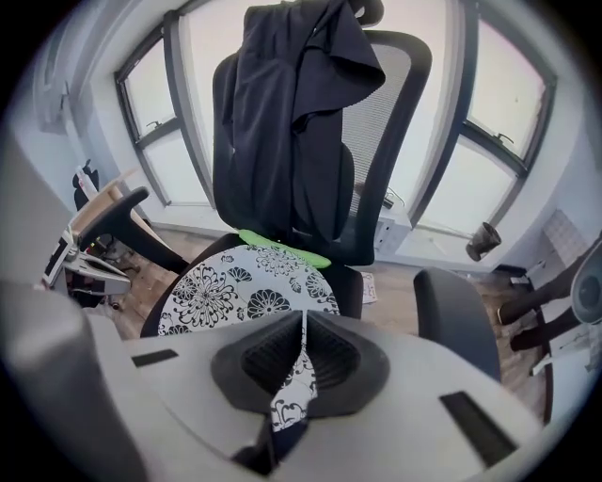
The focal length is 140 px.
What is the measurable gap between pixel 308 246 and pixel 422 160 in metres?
0.91

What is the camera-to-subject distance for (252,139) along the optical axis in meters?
0.25

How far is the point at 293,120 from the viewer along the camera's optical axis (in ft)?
0.69

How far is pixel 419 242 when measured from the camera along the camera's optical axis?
875 mm

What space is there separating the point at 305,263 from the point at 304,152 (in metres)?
0.23

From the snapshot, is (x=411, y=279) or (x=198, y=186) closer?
(x=411, y=279)

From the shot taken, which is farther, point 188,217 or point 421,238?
point 188,217

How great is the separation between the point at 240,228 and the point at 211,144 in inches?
37.20

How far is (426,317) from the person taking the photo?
85 mm

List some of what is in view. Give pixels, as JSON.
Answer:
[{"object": "black office chair", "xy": [395, 104]}]

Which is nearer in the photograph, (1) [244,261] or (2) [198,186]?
(1) [244,261]

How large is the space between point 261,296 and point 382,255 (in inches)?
32.05

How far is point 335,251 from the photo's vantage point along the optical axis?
310mm

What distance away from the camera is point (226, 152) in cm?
30.1

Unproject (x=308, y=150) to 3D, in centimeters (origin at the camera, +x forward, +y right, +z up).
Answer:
(22.8, 1.1, 16.2)

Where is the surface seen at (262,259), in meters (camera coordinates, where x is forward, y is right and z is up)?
(0.350, -0.101, -0.046)

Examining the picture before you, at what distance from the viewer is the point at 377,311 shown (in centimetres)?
70.7

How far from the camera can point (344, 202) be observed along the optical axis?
25.2 centimetres
